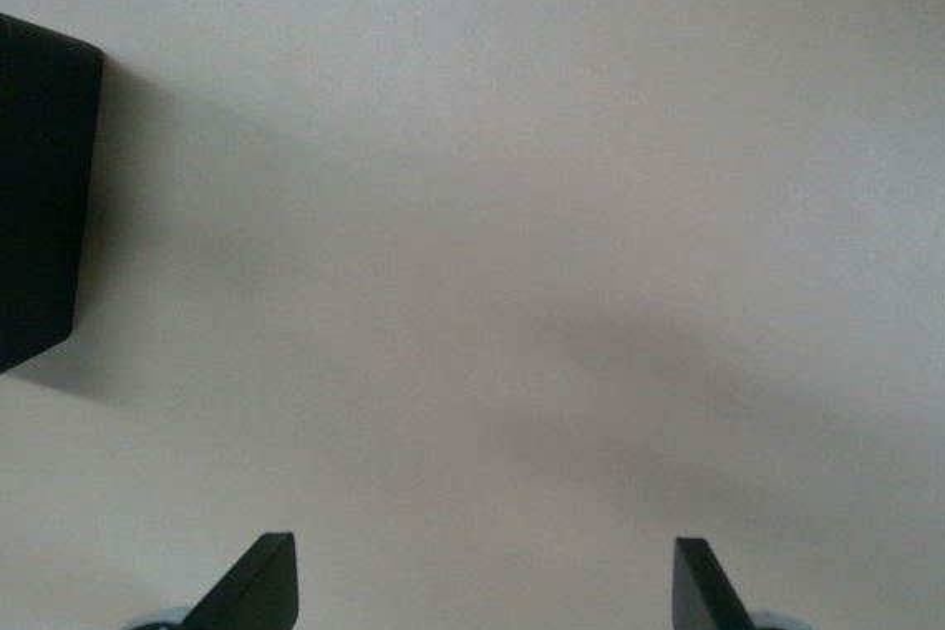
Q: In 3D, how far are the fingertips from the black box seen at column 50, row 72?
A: 0.425 m
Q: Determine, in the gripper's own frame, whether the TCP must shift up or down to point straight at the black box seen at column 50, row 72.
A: up
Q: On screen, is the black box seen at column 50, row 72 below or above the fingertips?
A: above
